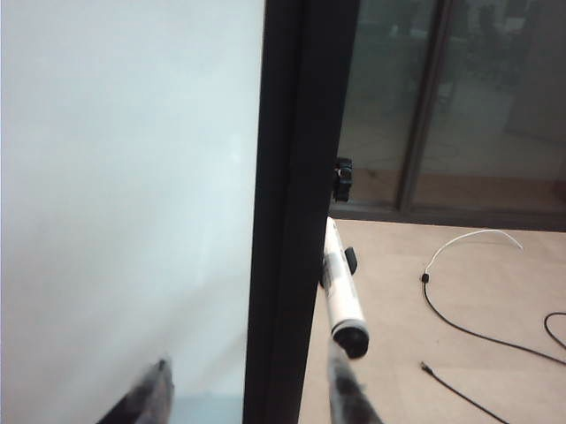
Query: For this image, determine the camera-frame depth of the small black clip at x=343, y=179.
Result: 7.5 inches
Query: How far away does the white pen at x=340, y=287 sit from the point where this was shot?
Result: 7.5 inches
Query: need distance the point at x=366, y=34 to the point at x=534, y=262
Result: 49.1 inches
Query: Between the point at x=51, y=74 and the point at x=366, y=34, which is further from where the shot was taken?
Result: the point at x=366, y=34
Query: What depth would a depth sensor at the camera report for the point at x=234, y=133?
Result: 7.3 inches
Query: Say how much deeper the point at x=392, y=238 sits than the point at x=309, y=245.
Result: 67.0 inches
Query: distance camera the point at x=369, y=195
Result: 78.3 inches
